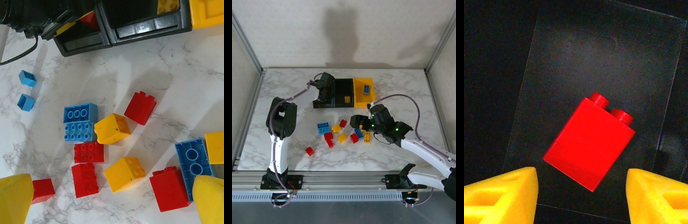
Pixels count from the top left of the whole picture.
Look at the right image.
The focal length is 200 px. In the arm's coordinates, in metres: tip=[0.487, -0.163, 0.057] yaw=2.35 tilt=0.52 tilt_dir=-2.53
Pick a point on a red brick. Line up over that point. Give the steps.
Red brick: at (589, 142)
Where the gripper would land: (581, 174)
Error right in the image ≈ 0.005 m
Error up in the image ≈ 0.016 m
Image right, in the arm's axes = (cos(yaw), sin(yaw)) = (cos(2.35), sin(2.35)) = (-0.703, 0.711)
Image up, in the arm's axes = (-sin(yaw), cos(yaw)) = (-0.711, -0.703)
Move = error right × image right + error up × image up = 0.005 × (-0.703, 0.711) + 0.016 × (-0.711, -0.703) = (-0.015, -0.008) m
Goal = tip + move = (0.487, -0.163) + (-0.015, -0.008) = (0.472, -0.171) m
Length of the move = √((-0.015)² + (-0.008)²) = 0.017 m
Lined up already (within 0.02 m)? 0.017 < 0.02, so yes
